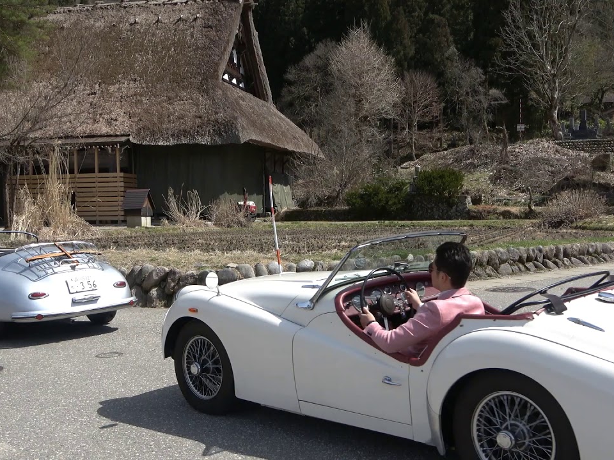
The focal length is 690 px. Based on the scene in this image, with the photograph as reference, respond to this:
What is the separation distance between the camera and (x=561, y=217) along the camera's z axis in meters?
21.3

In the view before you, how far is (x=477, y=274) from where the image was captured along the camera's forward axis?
1229cm

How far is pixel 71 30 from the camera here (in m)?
32.3

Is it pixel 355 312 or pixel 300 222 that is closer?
pixel 355 312

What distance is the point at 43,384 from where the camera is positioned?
19.9 ft

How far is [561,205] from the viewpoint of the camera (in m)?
21.3

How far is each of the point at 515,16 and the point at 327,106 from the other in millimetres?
14633

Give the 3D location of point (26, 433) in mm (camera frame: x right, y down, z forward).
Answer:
(-1956, 1421, 4780)

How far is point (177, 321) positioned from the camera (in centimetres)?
526

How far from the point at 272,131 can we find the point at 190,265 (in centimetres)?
2103

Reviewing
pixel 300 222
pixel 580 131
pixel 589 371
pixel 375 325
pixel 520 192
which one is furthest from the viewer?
pixel 580 131

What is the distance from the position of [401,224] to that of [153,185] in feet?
36.5

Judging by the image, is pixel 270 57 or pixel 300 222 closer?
pixel 300 222

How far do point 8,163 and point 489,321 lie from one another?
2224 cm

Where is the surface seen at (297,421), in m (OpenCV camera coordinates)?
(-0.07, 1.39, 4.97)

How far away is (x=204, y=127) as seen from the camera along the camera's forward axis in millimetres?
27348

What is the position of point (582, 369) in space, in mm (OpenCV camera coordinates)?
(1314, 666, 3271)

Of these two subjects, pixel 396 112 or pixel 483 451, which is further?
pixel 396 112

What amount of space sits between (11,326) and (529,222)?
18413 millimetres

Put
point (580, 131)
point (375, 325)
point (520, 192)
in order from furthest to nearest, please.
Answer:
point (580, 131) > point (520, 192) > point (375, 325)

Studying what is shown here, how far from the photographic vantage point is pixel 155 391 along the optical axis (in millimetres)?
5821

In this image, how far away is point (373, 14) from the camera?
171 ft

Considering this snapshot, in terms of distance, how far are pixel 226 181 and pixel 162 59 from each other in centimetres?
638
